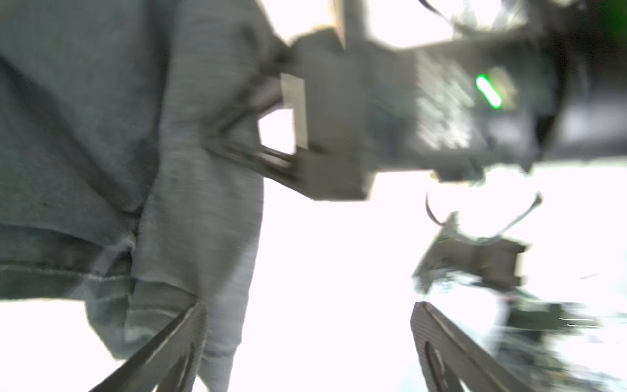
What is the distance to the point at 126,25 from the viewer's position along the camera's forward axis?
129 mm

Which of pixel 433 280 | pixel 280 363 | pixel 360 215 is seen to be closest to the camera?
pixel 280 363

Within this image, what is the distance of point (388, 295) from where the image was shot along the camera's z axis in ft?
1.178

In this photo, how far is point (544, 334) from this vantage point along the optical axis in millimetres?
314

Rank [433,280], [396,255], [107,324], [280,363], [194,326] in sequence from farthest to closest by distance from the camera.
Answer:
[433,280]
[396,255]
[280,363]
[107,324]
[194,326]

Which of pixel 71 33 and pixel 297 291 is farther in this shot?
pixel 297 291

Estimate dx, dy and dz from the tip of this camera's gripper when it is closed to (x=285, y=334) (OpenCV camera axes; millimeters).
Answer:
(-28, 95, 144)

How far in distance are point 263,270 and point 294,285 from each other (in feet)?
0.151

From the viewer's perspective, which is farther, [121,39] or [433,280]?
[433,280]

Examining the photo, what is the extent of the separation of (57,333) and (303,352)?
8.43 inches

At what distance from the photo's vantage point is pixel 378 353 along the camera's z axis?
34.9 cm

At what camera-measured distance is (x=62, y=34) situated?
115 millimetres

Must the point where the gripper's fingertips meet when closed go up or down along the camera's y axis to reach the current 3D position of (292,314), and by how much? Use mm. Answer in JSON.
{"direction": "down", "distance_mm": 76}

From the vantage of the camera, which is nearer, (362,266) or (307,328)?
(307,328)

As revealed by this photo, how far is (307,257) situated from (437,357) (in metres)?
0.177

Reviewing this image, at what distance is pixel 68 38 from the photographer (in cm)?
11.7

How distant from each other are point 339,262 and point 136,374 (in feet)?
0.795

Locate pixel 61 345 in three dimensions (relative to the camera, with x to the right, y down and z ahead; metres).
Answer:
(-0.160, 0.092, 0.140)

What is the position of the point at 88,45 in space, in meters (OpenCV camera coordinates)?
(-0.123, -0.076, 0.121)

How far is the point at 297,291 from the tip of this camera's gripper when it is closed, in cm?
16.1

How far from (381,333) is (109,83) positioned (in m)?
0.421

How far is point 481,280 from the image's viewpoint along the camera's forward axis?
0.396 m

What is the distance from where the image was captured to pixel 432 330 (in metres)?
0.084

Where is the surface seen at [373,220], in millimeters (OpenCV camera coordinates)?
(91, 38, 319)

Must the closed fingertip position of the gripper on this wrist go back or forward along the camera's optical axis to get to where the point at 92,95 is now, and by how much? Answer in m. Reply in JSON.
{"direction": "forward", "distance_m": 0.030}

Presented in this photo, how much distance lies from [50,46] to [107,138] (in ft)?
0.152

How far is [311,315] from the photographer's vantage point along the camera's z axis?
0.261 metres
